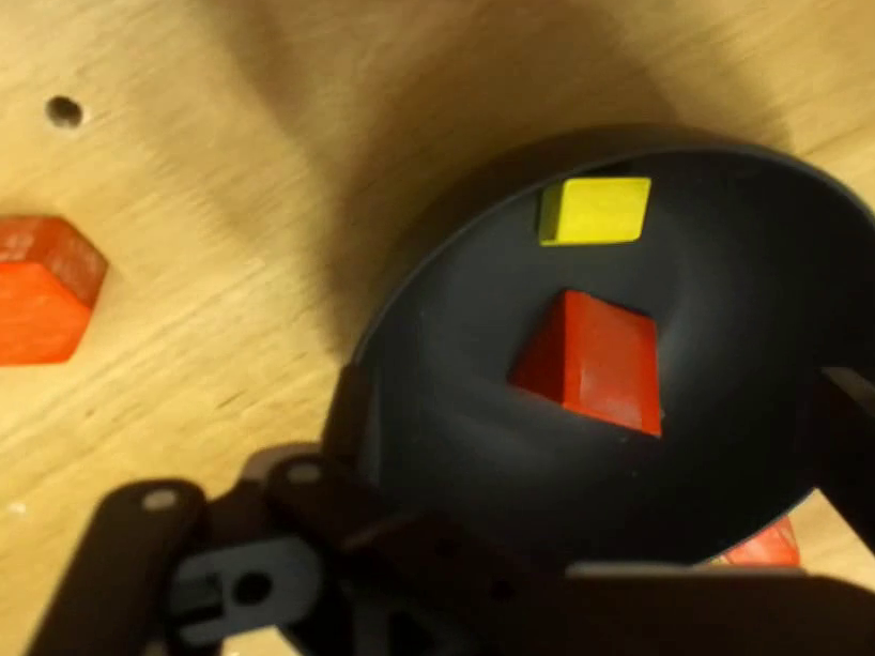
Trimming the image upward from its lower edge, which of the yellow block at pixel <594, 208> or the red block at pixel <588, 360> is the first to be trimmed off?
the red block

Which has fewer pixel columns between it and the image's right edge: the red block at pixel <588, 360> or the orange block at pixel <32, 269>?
the red block

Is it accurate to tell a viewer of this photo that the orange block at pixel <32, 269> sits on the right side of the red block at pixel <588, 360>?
no

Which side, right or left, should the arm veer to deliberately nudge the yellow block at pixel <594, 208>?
right

